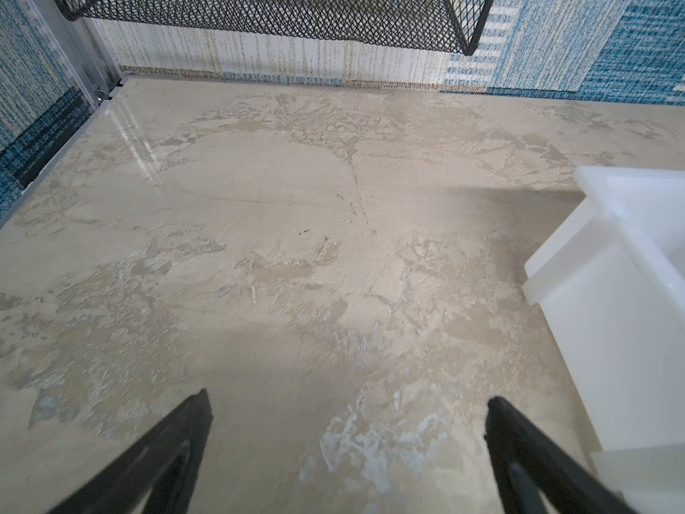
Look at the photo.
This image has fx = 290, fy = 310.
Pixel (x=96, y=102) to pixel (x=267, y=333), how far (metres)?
approx 0.366 m
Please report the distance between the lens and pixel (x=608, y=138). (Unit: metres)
Pixel (x=608, y=138) sits about 0.316 m away.
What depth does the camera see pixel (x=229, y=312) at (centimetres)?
18.5 cm or so.
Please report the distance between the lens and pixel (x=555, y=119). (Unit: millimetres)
Maybe 332 mm.
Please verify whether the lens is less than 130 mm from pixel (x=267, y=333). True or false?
False.
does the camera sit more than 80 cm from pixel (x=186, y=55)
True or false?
False.
